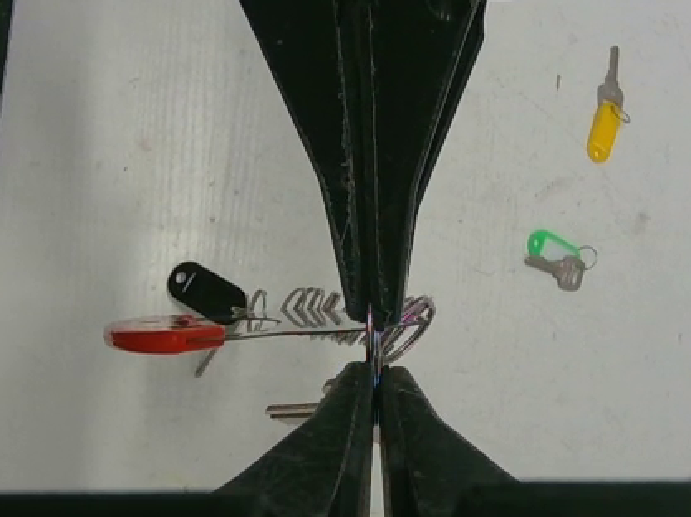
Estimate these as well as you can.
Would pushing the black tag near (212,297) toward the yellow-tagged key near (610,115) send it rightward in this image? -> Yes.
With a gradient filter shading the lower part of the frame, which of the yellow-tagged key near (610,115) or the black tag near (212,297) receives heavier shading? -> The black tag.
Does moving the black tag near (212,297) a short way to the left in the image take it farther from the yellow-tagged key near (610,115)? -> Yes.
